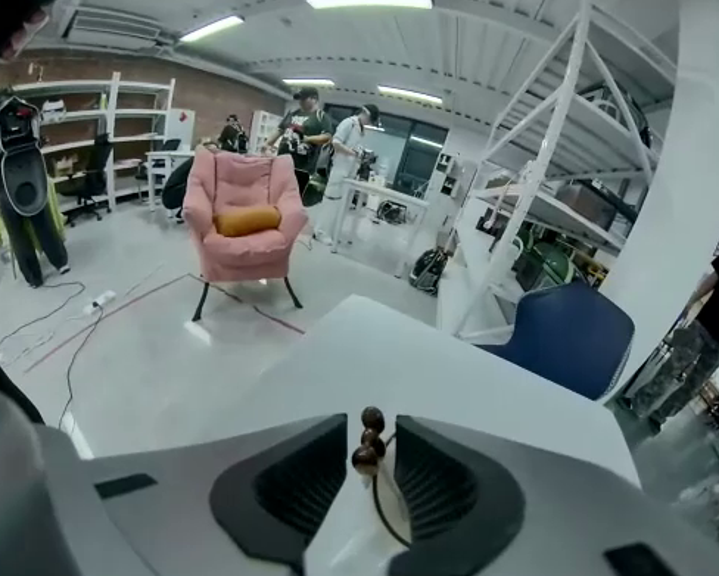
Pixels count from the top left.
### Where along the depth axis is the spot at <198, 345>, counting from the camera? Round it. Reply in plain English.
The range from the camera to the spot at <198, 345> is 1.01 meters.

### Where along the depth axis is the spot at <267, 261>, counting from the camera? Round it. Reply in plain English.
The range from the camera to the spot at <267, 261> is 1.18 meters.

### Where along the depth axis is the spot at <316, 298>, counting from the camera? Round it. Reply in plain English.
The range from the camera to the spot at <316, 298> is 1.65 meters.

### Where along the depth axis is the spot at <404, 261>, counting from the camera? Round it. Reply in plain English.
The range from the camera to the spot at <404, 261> is 2.39 meters.

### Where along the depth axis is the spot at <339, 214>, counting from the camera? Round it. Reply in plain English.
The range from the camera to the spot at <339, 214> is 2.36 meters.

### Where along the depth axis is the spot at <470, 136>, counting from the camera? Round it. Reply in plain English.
The range from the camera to the spot at <470, 136> is 4.18 meters.

